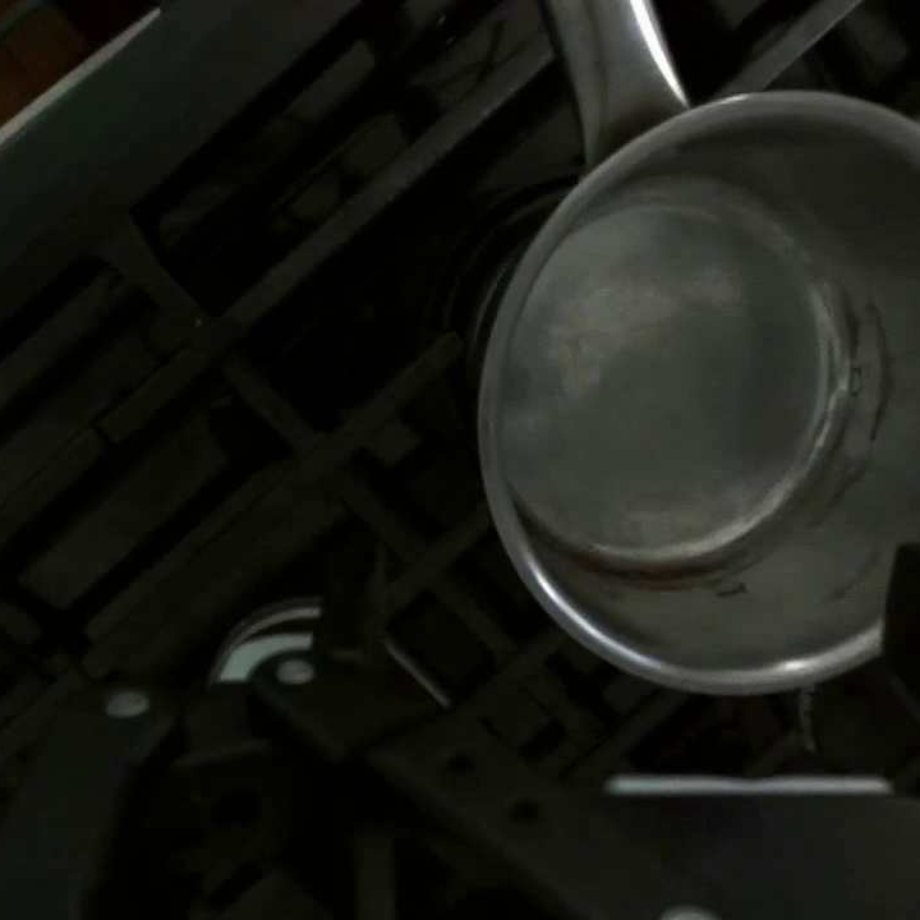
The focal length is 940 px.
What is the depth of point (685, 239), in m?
0.297
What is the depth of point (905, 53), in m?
0.343
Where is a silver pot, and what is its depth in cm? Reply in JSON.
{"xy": [766, 381], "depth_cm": 31.1}
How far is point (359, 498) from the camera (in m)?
0.312
